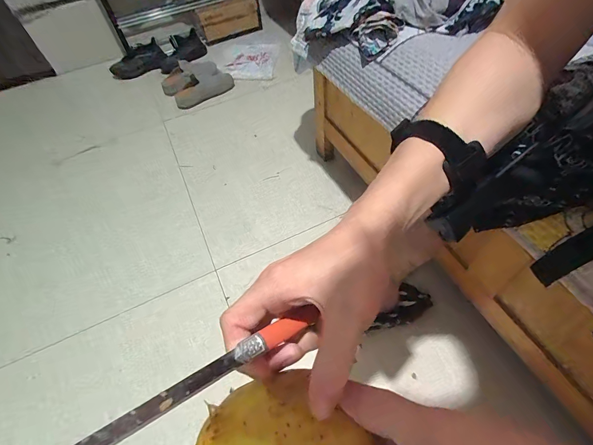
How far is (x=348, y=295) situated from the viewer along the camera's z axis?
17.9 centimetres

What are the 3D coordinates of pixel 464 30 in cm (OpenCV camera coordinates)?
(32.0, -36.5, 60.7)

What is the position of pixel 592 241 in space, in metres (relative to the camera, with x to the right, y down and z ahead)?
(0.351, 0.022, 0.378)

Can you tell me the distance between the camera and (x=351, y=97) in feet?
2.23

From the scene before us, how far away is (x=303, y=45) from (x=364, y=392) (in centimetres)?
81.3

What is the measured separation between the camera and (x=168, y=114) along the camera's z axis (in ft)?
4.64

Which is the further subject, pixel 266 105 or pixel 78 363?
pixel 266 105

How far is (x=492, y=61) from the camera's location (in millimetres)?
274

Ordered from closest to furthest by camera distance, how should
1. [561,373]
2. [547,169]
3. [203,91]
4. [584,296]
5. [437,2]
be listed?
[547,169] < [584,296] < [561,373] < [437,2] < [203,91]

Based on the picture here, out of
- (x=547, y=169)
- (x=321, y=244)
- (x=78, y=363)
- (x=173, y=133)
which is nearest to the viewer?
(x=321, y=244)

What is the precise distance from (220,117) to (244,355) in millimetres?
1415

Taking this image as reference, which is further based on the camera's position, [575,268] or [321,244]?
[575,268]

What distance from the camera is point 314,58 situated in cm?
75.8

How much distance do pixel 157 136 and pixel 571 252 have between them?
1.36 m

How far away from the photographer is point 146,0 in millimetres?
1921

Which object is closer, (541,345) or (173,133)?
(541,345)

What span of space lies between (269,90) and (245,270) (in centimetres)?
102.6

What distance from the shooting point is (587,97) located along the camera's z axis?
317 mm

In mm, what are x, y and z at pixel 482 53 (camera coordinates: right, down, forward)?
(165, -150, 282)

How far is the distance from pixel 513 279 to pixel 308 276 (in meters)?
0.49

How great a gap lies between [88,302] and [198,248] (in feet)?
1.02

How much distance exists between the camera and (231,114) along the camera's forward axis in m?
1.46

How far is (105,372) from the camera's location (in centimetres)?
75.1
